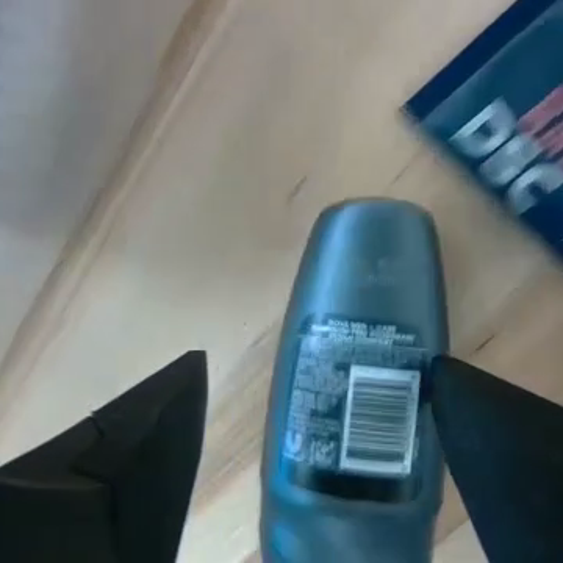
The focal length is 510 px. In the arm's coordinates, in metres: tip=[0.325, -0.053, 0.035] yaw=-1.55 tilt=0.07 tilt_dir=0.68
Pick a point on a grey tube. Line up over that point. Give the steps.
Grey tube: pixel (358, 368)
Going straight down, the gripper lands at: (320, 371)
Gap right in the picture ≈ 0.008 m
Gap up in the picture ≈ 0.001 m
Picture right, in the arm's axes = (cos(yaw), sin(yaw)) = (cos(-1.55), sin(-1.55)) = (0.021, -1.000)
Picture up, in the arm's axes = (-sin(yaw), cos(yaw)) = (1.000, 0.021)
Move = gap right × picture right + gap up × picture up = 0.008 × (0.021, -1.000) + 0.001 × (1.000, 0.021) = (0.001, -0.008) m
Goal = tip + move = (0.325, -0.053) + (0.001, -0.008) = (0.326, -0.061) m
Distance to move = √(0.001² + (-0.008)²) = 0.008 m
Lined up to begin with (within 0.02 m)? 0.008 < 0.02, so yes
